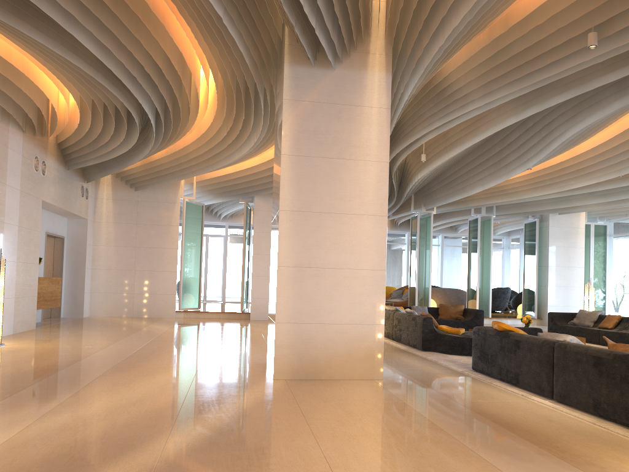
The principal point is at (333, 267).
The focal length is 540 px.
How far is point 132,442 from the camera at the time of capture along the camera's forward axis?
3.54 metres

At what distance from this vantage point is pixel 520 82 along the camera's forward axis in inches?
258

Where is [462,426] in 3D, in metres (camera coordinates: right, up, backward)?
(1.00, -1.23, -4.21)

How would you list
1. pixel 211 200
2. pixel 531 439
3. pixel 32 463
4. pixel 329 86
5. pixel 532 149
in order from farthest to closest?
pixel 211 200 > pixel 532 149 > pixel 329 86 > pixel 531 439 > pixel 32 463

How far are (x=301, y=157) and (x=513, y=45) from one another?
274 centimetres

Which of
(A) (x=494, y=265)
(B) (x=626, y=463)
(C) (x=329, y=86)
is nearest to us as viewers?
(B) (x=626, y=463)

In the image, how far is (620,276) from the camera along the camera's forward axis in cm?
1772

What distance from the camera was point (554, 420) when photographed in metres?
4.50

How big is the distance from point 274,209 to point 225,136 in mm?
4443

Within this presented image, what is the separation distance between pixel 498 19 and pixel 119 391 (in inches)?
221

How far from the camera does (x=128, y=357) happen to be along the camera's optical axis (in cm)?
730

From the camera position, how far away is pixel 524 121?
30.9 feet

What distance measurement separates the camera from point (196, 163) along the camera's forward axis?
12393 millimetres

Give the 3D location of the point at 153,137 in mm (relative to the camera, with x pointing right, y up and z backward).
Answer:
(-3255, 2350, -9846)

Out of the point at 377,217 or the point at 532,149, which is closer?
the point at 377,217

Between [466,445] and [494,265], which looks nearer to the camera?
[466,445]

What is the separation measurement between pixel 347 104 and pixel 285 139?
838mm

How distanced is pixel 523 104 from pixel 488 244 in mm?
10047

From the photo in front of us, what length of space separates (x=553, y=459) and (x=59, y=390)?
14.0ft

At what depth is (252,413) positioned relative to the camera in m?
4.43

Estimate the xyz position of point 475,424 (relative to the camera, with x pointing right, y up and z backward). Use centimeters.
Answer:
(111, -124, -428)

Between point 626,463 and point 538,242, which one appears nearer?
point 626,463

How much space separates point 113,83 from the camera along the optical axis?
713cm
